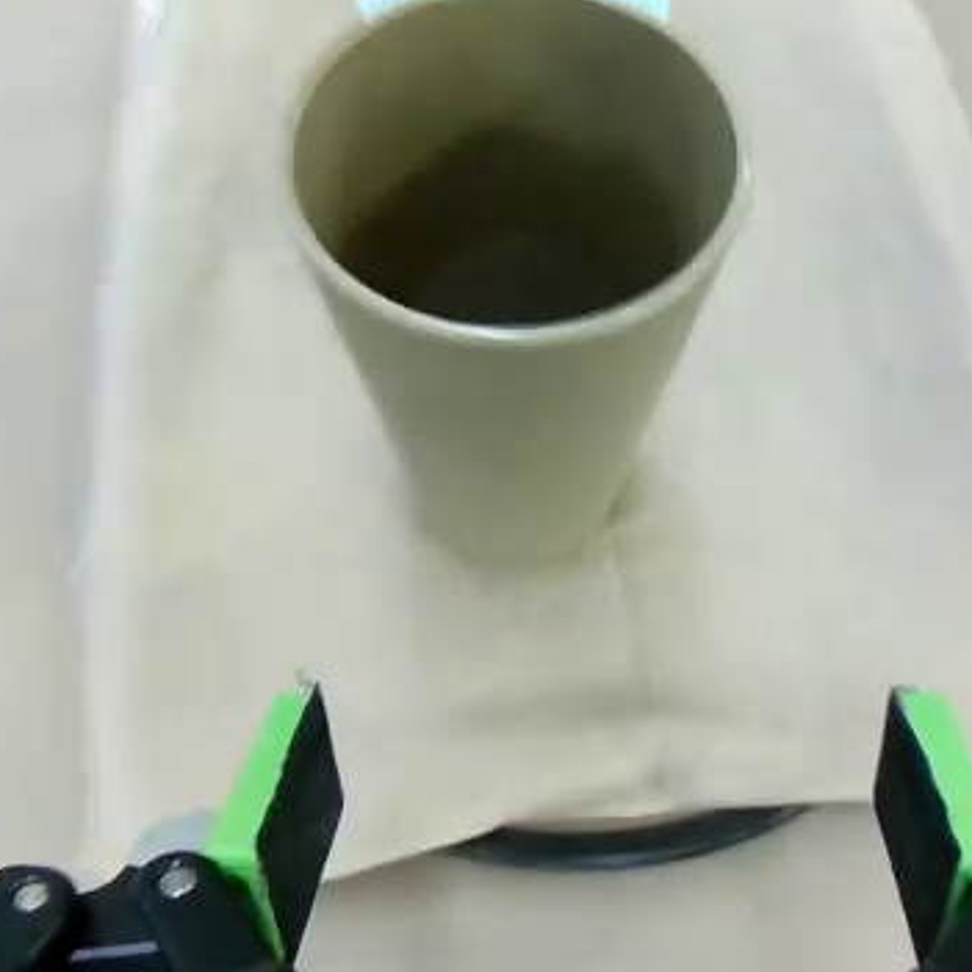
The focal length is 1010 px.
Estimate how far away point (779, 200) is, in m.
0.369
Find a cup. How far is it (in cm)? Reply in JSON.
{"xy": [516, 181], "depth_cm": 24.1}
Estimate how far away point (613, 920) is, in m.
0.269
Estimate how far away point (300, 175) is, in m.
0.177
